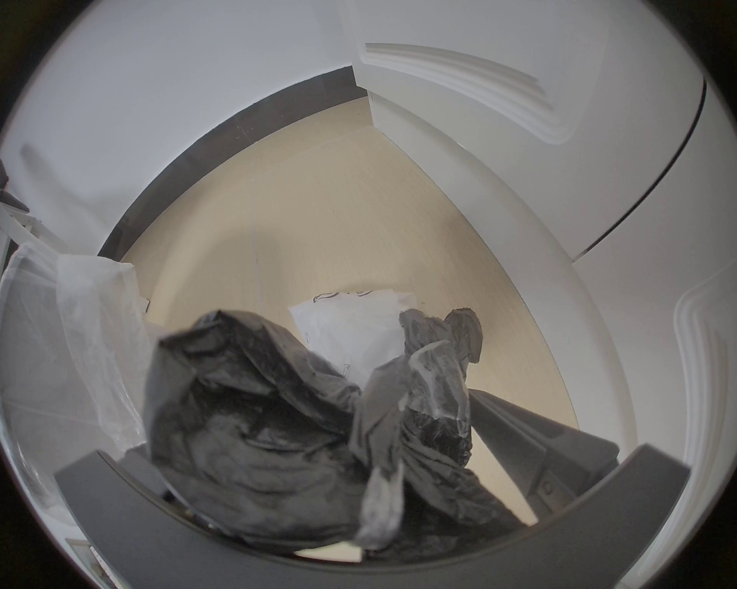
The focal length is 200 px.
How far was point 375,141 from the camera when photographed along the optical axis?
0.30m

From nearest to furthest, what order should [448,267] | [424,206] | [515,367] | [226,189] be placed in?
[515,367] < [448,267] < [424,206] < [226,189]

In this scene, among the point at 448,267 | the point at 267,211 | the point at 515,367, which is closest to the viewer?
the point at 515,367

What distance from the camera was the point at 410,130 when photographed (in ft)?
0.73

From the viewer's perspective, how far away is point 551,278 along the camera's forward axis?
0.419ft

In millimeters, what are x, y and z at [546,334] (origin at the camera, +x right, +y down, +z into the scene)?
(173, 38, 150)

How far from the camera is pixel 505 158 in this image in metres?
0.11

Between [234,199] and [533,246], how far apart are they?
450 mm

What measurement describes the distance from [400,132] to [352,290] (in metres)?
0.26

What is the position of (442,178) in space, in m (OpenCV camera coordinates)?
(0.095, -0.147, 0.221)

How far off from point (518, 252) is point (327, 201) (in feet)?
0.80

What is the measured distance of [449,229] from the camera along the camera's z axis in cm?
21.6

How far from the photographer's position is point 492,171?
0.13m

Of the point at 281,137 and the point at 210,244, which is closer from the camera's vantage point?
the point at 210,244

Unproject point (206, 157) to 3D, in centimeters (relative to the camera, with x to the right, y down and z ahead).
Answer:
(-40.8, -34.4, 34.6)

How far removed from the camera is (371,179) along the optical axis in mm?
264

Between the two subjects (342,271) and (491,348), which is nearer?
(491,348)

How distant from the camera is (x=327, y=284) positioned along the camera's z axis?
217 millimetres

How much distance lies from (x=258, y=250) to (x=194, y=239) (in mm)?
190

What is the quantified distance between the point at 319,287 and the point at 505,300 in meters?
0.20

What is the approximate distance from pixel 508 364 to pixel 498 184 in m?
0.17

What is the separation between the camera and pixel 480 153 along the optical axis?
0.422 feet

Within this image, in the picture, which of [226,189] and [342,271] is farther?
[226,189]
